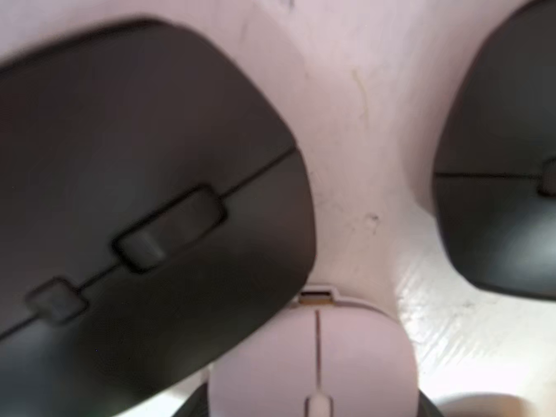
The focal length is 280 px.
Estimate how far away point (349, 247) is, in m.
0.07
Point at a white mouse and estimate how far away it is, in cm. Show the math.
Location: (313, 389)
Edge pixels: (209, 399), (417, 399)
Size in the image = 417 - 209 = 208 px
True size ≈ 5.5 cm
Depth = focal length * true size / size in the image = 280 * 5.5 / 208 = 7.4 cm
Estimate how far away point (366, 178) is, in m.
0.07
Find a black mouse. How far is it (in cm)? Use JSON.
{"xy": [111, 220], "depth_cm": 4.2}
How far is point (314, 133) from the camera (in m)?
0.06
